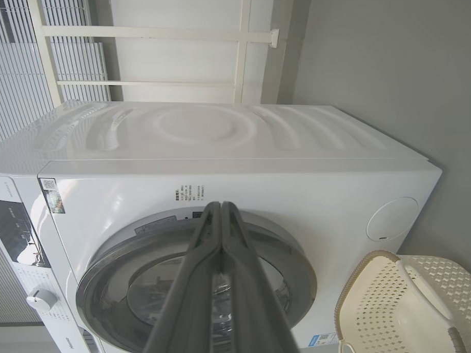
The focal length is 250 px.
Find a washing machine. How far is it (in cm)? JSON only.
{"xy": [95, 188], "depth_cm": 40.8}
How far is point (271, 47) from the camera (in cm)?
118.4
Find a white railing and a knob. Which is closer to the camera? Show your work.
White railing: at (243, 36), depth ≈ 111.8 cm
Knob: at (40, 299), depth ≈ 54.1 cm
Depths: 54.1 < 111.8
Answer: knob
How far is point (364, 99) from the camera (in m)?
0.689
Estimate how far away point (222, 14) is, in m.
1.130
